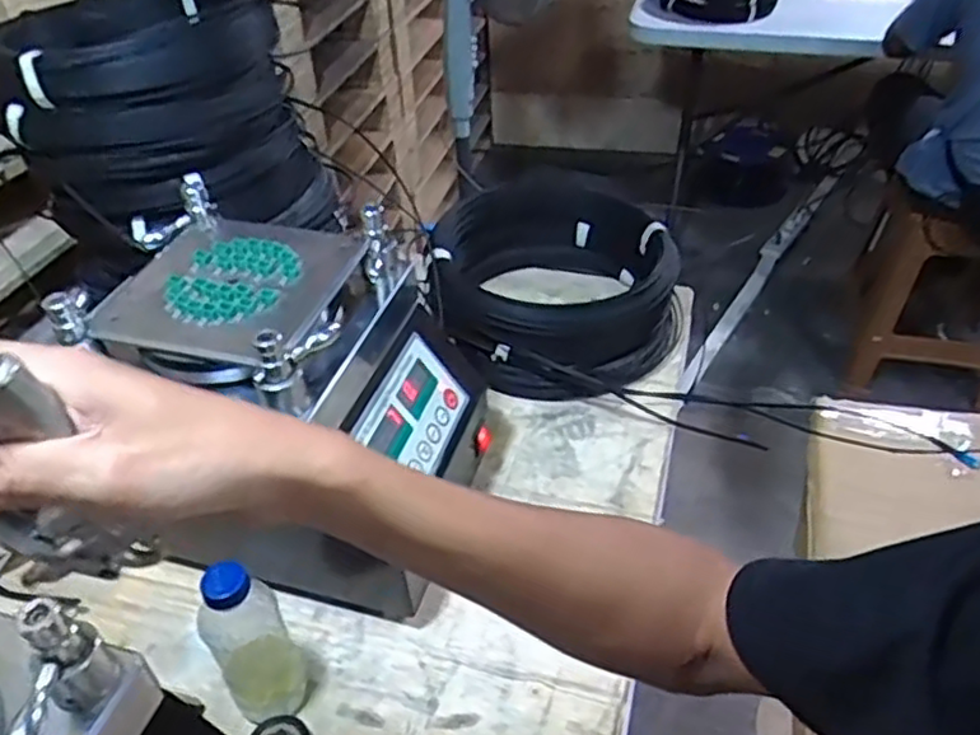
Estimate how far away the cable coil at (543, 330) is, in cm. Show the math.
Opposite edges: (428, 273), (680, 273)
True span ≈ 31.3 cm
Apparent span = 680 - 428 = 252 px
Focal length ≈ 790 px
Distance from the camera = focal length · true span / apparent span = 790 · 31.3 / 252 = 98.1 cm
